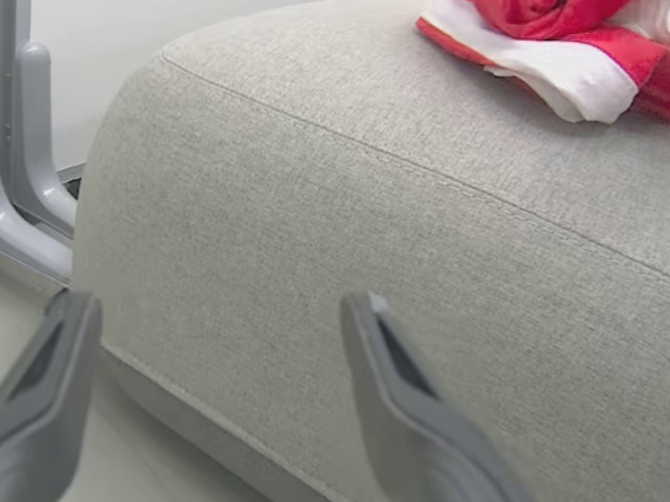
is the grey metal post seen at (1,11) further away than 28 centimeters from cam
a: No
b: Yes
b
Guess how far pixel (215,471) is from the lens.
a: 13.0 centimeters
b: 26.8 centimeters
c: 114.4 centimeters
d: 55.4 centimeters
d
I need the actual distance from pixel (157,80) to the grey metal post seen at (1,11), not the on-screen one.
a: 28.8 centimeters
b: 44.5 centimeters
a
